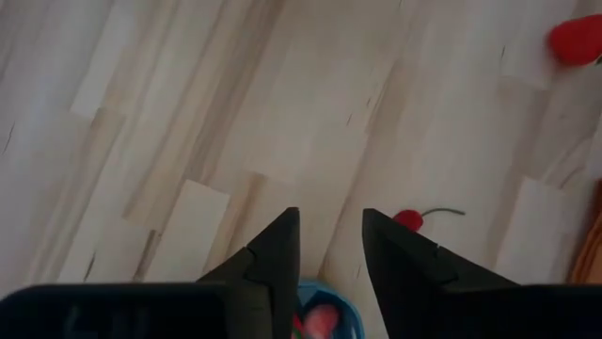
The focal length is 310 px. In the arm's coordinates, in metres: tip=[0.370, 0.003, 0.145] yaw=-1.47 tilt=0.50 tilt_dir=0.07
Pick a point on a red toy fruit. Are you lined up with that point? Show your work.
Red toy fruit: pixel (576, 37)
Spot straight below the gripper: (312, 221)
Error right in the picture ~ 0.219 m
Error up in the picture ~ 0.152 m
Picture right, in the arm's axes = (cos(yaw), sin(yaw)) = (cos(-1.47), sin(-1.47)) = (0.101, -0.995)
Picture up, in the arm's axes = (-sin(yaw), cos(yaw)) = (0.995, 0.101)
Move = error right * picture right + error up * picture up = 0.219 * (0.101, -0.995) + 0.152 * (0.995, 0.101) = (0.173, -0.203) m
Target = tip + move = (0.370, 0.003) + (0.173, -0.203) = (0.543, -0.200) m
Distance to move = sqrt(0.173**2 + (-0.203)**2) = 0.267 m
Lined up (within 0.02 m)? 0.267 >= 0.02, so no
